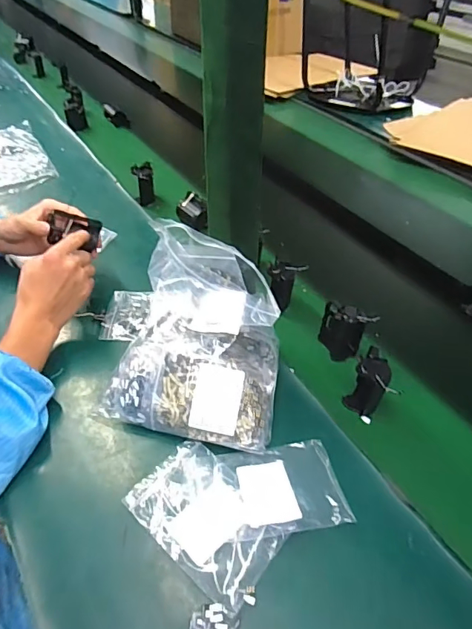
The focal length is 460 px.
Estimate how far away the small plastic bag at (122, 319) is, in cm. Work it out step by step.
Edges: (104, 315), (149, 315)
Real size ≈ 6.4 cm
Size in the image = 149 - 104 = 45 px
Depth = focal length · real size / size in the image = 460 · 6.4 / 45 = 65.4 cm
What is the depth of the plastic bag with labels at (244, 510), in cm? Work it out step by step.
Edges: (171, 559), (322, 443)
Real size ≈ 19.0 cm
Size in the image = √((322 - 171)² + (559 - 443)²) = 190 px
Depth = focal length · real size / size in the image = 460 · 19.0 / 190 = 46.0 cm
